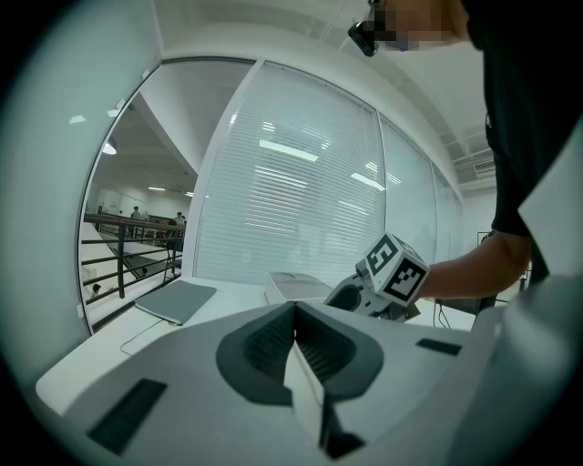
Say which is more distant from the camera: the spot at 359,132 or the spot at 419,226. Answer: The spot at 419,226.
Figure out whether the spot at 332,255 or the spot at 375,255 is nearer the camera. Answer: The spot at 375,255.
Could you work out the distance between the spot at 359,132 and the spot at 204,205 (cm)? Answer: About 107.5cm.
quick q: the spot at 281,121 under 140cm from the cam? (Y/N) Answer: Y.
how far apart the spot at 419,226 and the spot at 220,179
(Unit: cm) Answer: About 153.5cm.
So how far away from us is the spot at 220,179 in this picture (cm)? Answer: About 55.2cm.
